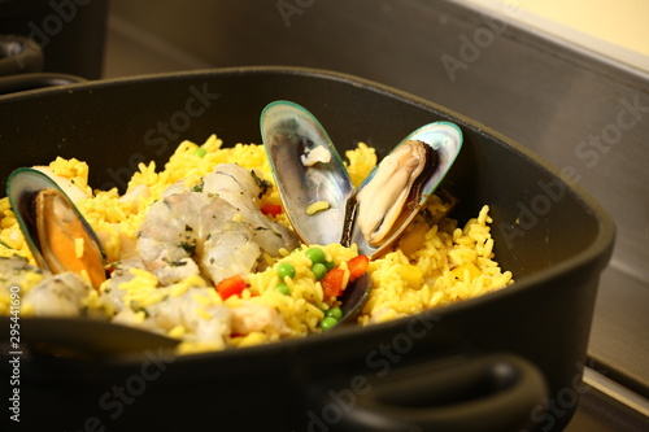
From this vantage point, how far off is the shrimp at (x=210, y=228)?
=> 0.689 m
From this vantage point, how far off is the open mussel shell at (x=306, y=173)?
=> 0.761 m
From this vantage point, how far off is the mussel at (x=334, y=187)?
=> 0.757 m
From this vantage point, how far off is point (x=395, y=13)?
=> 0.951 m
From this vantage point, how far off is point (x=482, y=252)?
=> 0.731 m
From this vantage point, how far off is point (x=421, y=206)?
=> 0.732 m
